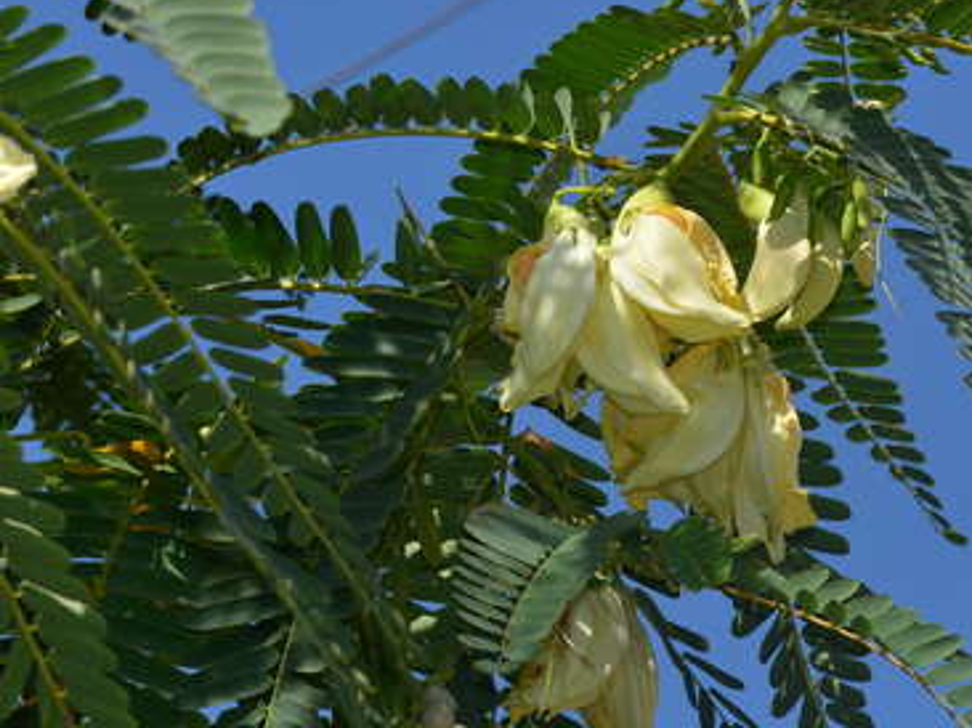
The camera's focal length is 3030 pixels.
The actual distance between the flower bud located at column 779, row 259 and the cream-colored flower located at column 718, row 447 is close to 2.9 inches.
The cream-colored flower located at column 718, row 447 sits 44.7 inches from the camera.
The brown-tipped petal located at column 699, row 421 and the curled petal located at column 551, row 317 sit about 3.0 inches from each other.
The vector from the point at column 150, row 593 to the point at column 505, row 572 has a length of 5.5 inches.
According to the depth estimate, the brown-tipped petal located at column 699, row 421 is 44.7 inches from the camera.
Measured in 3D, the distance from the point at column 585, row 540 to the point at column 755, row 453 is 3.0 inches.
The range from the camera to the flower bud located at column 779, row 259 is 44.5 inches.
